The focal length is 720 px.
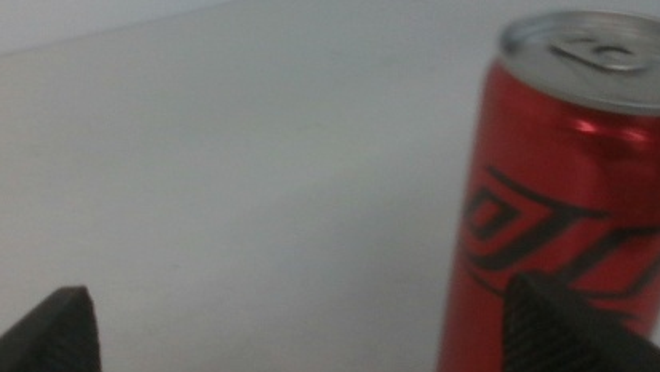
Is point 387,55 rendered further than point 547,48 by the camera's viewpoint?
Yes

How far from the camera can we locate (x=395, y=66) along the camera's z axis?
51.4cm

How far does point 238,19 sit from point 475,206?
16.94 inches

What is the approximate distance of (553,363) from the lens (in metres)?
0.10

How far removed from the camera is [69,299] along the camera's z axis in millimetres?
105

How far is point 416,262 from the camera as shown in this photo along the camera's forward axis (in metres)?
0.33

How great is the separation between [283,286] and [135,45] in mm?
297

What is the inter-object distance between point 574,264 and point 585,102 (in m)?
0.04

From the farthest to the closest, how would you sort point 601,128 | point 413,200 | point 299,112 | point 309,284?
point 299,112 → point 413,200 → point 309,284 → point 601,128

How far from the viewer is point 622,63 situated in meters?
0.17

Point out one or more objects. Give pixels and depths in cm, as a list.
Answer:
- can [593, 211]: 17.0 cm

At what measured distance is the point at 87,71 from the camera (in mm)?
500

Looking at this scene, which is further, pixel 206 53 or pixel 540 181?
pixel 206 53

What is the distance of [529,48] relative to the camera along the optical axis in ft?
0.59

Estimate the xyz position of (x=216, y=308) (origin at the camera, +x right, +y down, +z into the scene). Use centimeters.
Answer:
(-4.8, 5.2, 30.4)

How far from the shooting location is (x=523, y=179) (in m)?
0.18

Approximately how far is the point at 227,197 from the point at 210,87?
13.4 centimetres

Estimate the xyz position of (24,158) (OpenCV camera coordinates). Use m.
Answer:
(-0.173, -0.015, 0.403)
